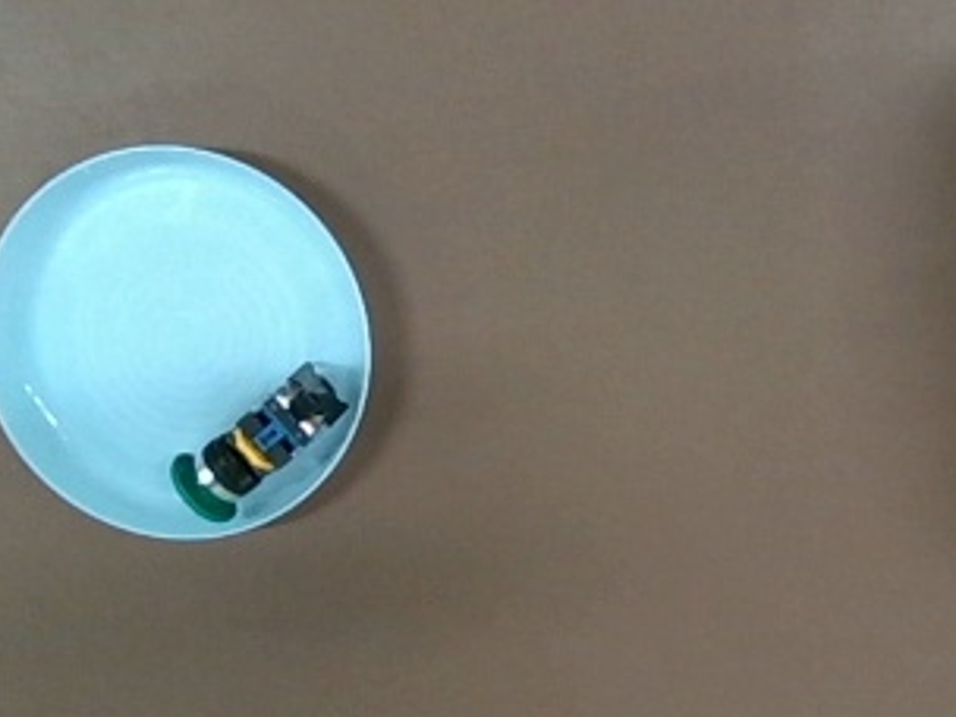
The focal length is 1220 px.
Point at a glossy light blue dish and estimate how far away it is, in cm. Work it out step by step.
Position in the image: (158, 287)
Opposite edges: (174, 149), (174, 536)
Span in the image = 536 − 149 = 387 px
Real span ≈ 18.1 cm
Depth = focal length × real span / span in the image = 1220 × 18.1 / 387 = 57.1 cm
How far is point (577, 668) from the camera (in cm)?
59.3
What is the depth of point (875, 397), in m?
0.567
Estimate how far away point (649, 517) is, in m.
0.580
